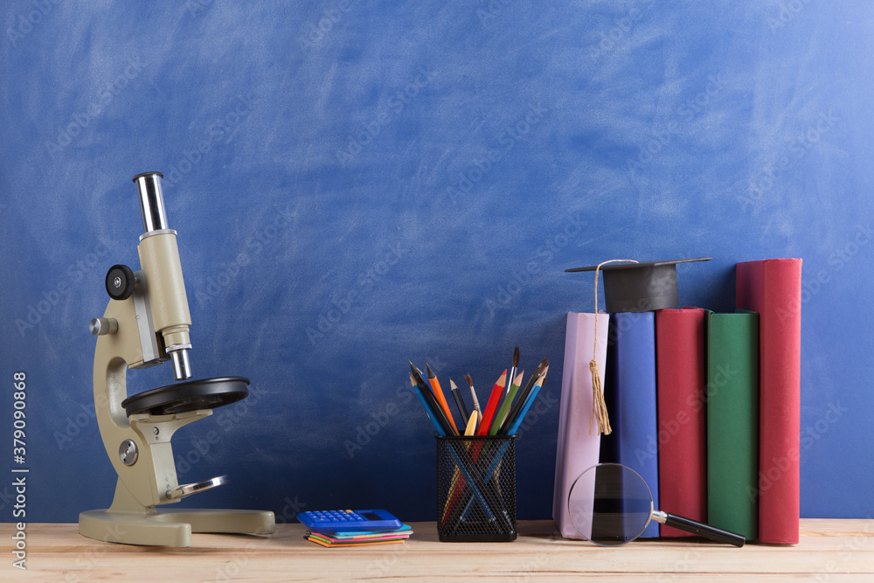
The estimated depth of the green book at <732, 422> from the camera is 0.83m.
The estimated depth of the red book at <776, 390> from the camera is 0.82m.
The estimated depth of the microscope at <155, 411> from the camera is 0.82m.
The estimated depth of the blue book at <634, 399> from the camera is 0.84m.
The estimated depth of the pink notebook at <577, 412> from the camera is 0.84m.
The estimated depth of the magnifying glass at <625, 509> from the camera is 0.82m.
